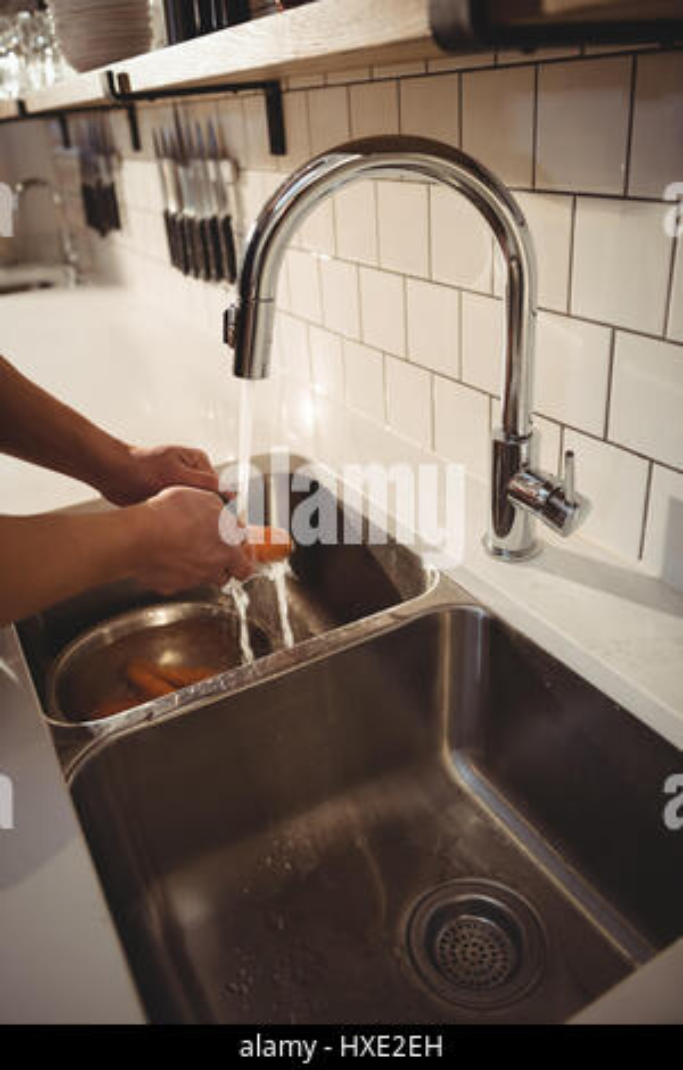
### Tell me the width of the chrome faucet @ x=522, y=315 in the real world. (in m) Round it.
~0.24 m

### narrower than 0.2 m, the drain strainer @ x=476, y=943? Reply YES or NO.
YES

### Distance between the stainless steel bowl @ x=144, y=643 and the chrome faucet @ x=522, y=315 please
(in m) Round it.
~0.56 m

### I'd like the real length of the stainless steel bowl @ x=144, y=643, please. (in m) Round it.
~0.23 m

